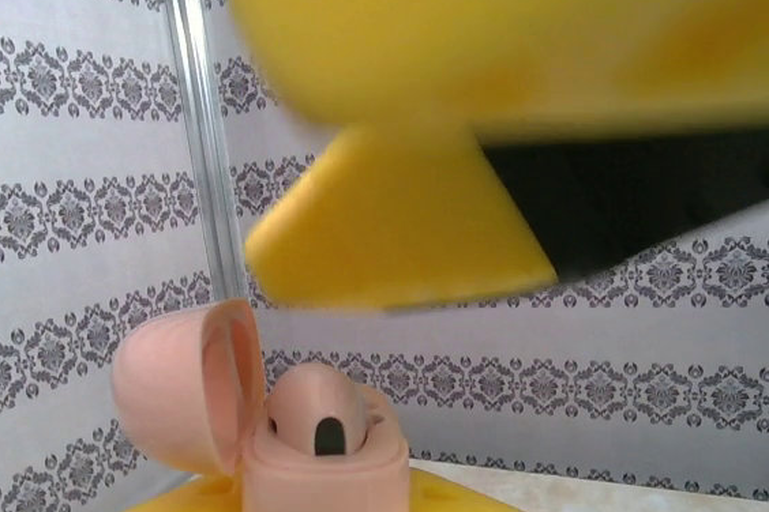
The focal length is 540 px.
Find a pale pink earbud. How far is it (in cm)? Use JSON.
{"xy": [315, 406], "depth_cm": 6.2}
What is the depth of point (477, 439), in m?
0.68
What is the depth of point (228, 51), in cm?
69.1
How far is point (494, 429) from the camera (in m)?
0.67
